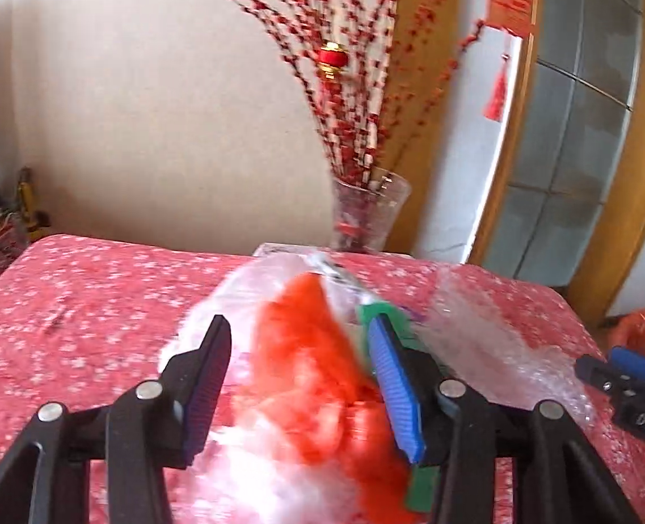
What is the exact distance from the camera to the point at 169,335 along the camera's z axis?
0.266m

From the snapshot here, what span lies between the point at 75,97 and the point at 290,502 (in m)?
0.975

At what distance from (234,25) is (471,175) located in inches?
28.19

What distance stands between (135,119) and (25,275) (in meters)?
0.594

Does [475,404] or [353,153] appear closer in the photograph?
[475,404]

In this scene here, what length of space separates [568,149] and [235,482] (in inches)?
63.40

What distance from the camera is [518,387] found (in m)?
0.228

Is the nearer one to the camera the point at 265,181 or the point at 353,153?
the point at 353,153

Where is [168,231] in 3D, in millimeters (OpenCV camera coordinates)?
(-428, -81, 901)

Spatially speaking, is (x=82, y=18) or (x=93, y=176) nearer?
(x=82, y=18)

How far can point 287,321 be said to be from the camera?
0.617 ft

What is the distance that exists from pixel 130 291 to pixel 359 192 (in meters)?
0.357

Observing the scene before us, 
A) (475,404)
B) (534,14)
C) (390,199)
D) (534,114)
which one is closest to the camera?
(475,404)

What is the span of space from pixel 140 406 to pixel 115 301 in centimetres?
26.7

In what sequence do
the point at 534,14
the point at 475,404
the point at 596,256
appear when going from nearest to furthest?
1. the point at 475,404
2. the point at 534,14
3. the point at 596,256

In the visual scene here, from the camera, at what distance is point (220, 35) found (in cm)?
63.9

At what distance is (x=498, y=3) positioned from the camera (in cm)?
29.1

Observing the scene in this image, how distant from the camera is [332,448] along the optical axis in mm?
168

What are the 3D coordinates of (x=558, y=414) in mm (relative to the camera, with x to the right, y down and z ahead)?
(57, 38, 64)

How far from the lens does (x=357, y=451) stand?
0.552 ft

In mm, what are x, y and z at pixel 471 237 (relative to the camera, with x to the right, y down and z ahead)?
(450, -69, 987)

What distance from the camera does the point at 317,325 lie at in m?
0.194

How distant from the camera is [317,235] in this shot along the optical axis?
94.2 centimetres
